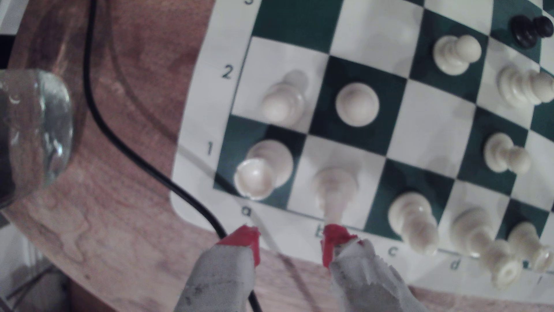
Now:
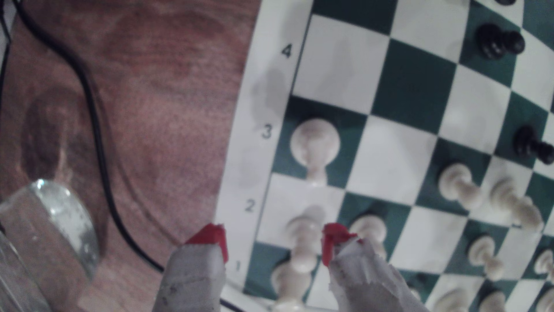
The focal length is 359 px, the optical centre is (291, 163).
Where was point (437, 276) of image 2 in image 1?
[451, 181]
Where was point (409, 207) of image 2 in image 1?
[404, 79]
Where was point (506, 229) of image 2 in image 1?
[525, 130]
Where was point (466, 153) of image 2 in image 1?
[459, 27]
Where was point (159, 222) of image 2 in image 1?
[135, 101]
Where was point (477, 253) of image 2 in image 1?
[494, 150]
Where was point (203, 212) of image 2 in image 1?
[180, 84]
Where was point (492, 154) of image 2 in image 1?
[488, 34]
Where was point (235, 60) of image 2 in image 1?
out of view
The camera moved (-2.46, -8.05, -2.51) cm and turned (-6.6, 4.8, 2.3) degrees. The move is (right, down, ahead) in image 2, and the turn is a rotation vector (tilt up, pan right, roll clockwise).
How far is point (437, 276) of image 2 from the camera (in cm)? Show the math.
Match in image 1: (451, 181)
Lens distortion: too large to triangulate
Depth by eye ≈ 18.8 cm
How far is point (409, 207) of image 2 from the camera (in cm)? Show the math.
Match in image 1: (404, 79)
Lens distortion: too large to triangulate
Depth by eye ≈ 17.5 cm
